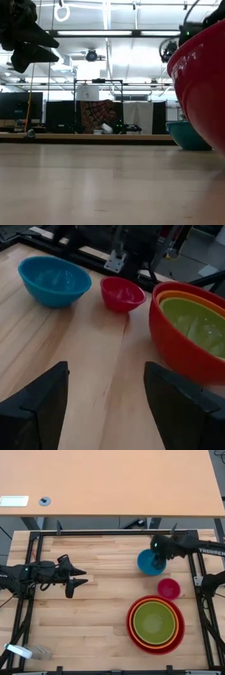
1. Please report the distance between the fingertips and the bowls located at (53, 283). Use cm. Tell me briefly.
It's 41.9 cm.
